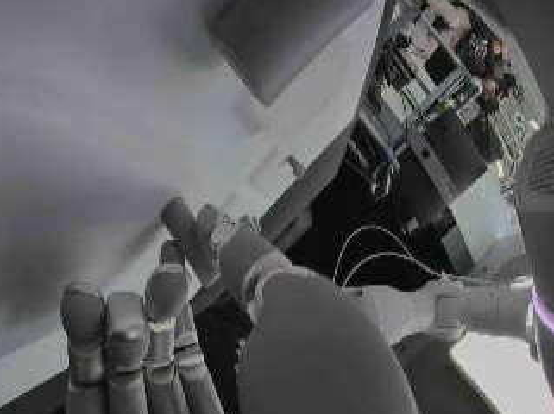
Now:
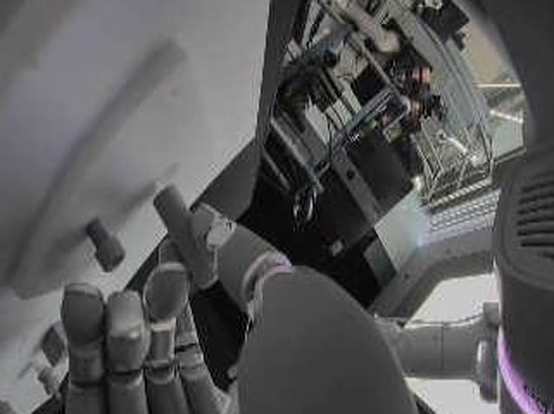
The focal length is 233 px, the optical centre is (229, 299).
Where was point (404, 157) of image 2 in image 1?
[482, 140]
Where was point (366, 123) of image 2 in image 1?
[440, 103]
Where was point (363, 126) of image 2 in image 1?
[437, 107]
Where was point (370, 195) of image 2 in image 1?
[444, 175]
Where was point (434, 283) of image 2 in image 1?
[510, 278]
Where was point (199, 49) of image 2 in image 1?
[341, 82]
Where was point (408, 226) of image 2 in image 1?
[487, 215]
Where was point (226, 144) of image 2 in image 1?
[338, 124]
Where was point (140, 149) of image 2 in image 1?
[313, 123]
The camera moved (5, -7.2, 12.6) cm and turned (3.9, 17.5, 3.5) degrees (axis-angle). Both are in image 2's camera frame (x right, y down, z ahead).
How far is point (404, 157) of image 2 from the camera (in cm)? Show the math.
Match in image 1: (482, 140)
Lens distortion: too large to triangulate
Estimated depth ≈ 209.9 cm
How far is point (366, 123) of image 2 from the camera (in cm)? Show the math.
Match in image 1: (440, 103)
Lens distortion: too large to triangulate
Estimated depth ≈ 91.6 cm
